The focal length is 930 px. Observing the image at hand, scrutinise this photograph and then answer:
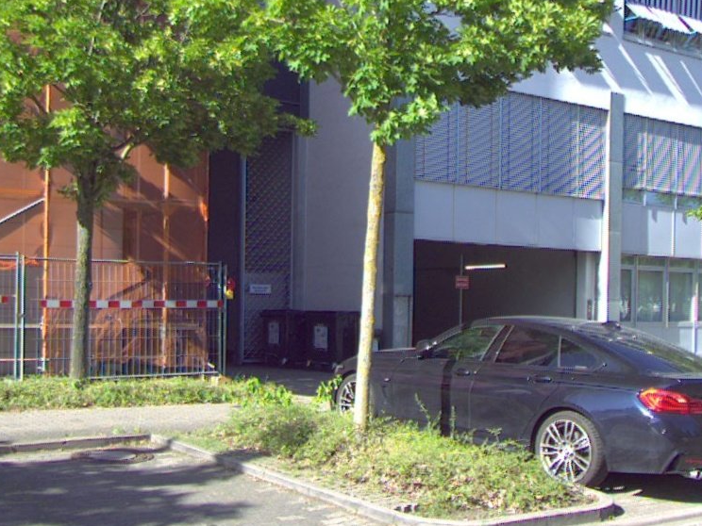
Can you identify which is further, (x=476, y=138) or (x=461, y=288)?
(x=461, y=288)

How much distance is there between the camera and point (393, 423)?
8.32 metres

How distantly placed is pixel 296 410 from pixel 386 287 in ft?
37.3

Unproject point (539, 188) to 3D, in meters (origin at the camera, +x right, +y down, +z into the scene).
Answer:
(4.48, -1.71, 23.20)

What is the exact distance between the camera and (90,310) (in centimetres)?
1462

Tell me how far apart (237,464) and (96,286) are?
749 cm

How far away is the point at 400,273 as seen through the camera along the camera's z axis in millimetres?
20192

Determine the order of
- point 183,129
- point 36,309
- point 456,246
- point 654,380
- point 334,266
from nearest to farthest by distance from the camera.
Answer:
point 654,380 → point 183,129 → point 36,309 → point 334,266 → point 456,246

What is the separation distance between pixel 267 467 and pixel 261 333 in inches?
544

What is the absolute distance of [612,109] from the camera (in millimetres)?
24734

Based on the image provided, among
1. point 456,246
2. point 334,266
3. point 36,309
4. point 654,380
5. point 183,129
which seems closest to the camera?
point 654,380

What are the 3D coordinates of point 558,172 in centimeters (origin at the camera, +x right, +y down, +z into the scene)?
(500, -209, 2352)

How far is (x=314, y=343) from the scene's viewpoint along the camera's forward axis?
2016cm

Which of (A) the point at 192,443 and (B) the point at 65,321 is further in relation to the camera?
(B) the point at 65,321

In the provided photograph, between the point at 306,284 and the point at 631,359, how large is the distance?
48.6 ft

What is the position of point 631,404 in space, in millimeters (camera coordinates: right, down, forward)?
(2237, 1110, 7713)

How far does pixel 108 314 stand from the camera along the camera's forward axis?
1471cm

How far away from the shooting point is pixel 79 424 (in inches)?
364

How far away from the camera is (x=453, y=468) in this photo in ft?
23.9

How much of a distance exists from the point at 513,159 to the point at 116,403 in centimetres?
1392

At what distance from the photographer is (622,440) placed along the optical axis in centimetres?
760

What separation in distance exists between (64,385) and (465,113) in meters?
12.7
